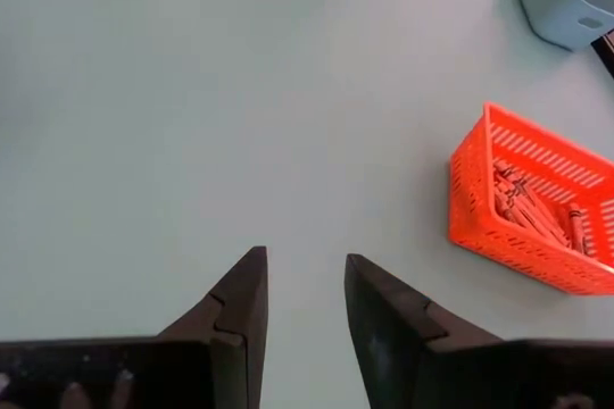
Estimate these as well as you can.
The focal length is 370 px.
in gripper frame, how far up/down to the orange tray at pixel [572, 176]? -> 3.0 cm down
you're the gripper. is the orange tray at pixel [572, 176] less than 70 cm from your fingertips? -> yes
